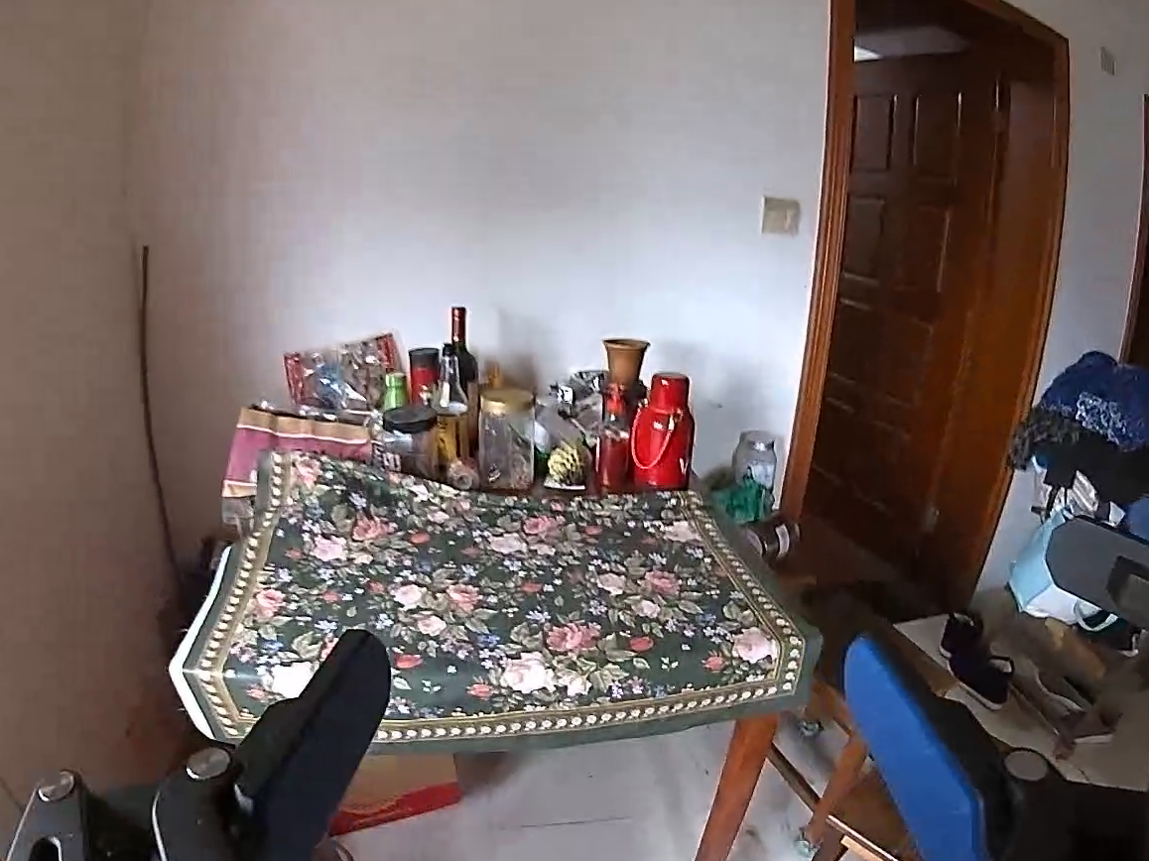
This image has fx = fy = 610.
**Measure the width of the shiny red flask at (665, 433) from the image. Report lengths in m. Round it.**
0.10 meters

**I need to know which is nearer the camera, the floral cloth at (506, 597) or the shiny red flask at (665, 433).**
The floral cloth

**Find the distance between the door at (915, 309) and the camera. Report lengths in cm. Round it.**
194 centimeters

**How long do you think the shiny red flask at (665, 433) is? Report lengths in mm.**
198 millimeters

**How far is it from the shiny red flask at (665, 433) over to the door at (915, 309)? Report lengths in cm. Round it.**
145 centimeters

